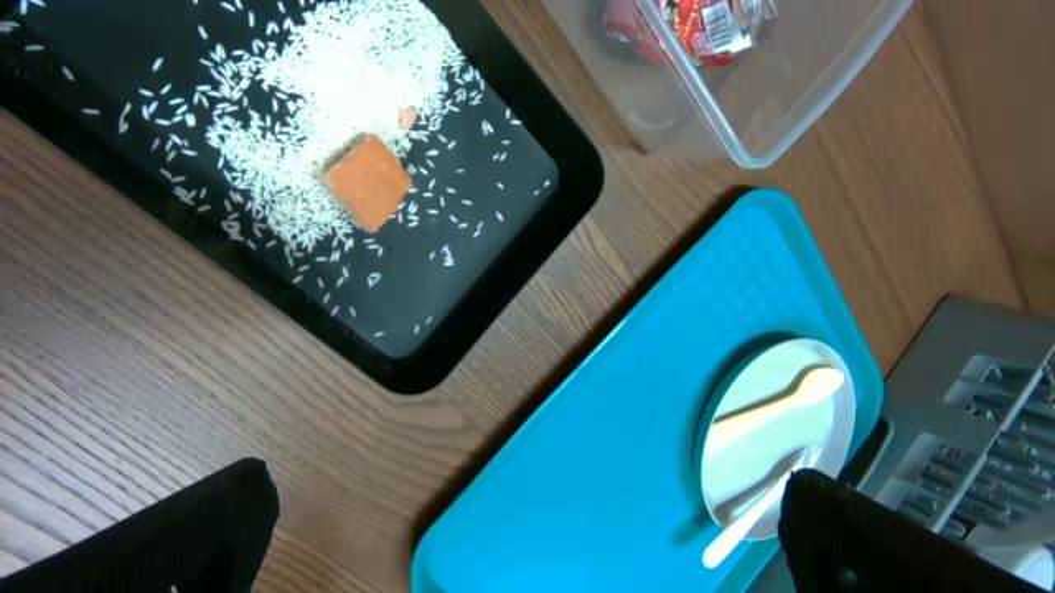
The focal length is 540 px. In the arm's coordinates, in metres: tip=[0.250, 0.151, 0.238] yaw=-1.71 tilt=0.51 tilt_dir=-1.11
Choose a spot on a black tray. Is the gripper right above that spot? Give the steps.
Black tray: pixel (407, 356)
Where the gripper would land: (353, 286)
Offset right in the image ≈ 0.031 m
Offset up in the image ≈ -0.047 m
Image right, in the arm's axes = (cos(yaw), sin(yaw)) = (cos(-1.71), sin(-1.71)) = (-0.139, -0.990)
Image up, in the arm's axes = (-sin(yaw), cos(yaw)) = (0.990, -0.139)
Move = offset right · image right + offset up · image up = 0.031 · (-0.139, -0.990) + (-0.047) · (0.990, -0.139) = (-0.051, -0.024) m
Goal = tip + move = (0.250, 0.151) + (-0.051, -0.024) = (0.199, 0.127) m
Length of the move = √((-0.051)² + (-0.024)²) = 0.056 m
Lined up (within 0.02 m)? 0.056 ≥ 0.02, so no
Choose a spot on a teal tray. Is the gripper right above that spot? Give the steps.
Teal tray: pixel (572, 519)
Where the gripper would land: (353, 286)
Offset right in the image ≈ 0.154 m
Offset up in the image ≈ -0.191 m
Image right, in the arm's axes = (cos(yaw), sin(yaw)) = (cos(-1.71), sin(-1.71)) = (-0.139, -0.990)
Image up, in the arm's axes = (-sin(yaw), cos(yaw)) = (0.990, -0.139)
Move = offset right · image right + offset up · image up = 0.154 · (-0.139, -0.990) + (-0.191) · (0.990, -0.139) = (-0.210, -0.126) m
Goal = tip + move = (0.250, 0.151) + (-0.210, -0.126) = (0.040, 0.025) m
Length of the move = √((-0.210)² + (-0.126)²) = 0.245 m
Lined up (within 0.02 m)? 0.245 ≥ 0.02, so no
